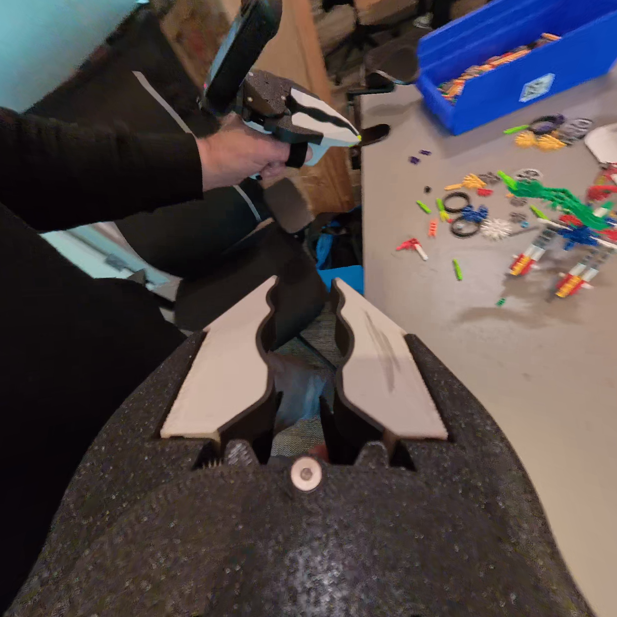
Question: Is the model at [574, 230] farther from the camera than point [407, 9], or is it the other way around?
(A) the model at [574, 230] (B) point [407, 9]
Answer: B

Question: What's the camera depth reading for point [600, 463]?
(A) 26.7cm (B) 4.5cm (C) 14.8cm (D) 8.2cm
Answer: A

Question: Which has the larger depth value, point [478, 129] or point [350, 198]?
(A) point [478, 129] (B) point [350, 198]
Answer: B

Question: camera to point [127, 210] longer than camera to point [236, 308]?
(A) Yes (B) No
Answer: A

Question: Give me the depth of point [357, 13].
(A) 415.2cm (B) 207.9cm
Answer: B

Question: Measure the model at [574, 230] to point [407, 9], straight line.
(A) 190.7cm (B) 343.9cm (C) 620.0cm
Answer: B

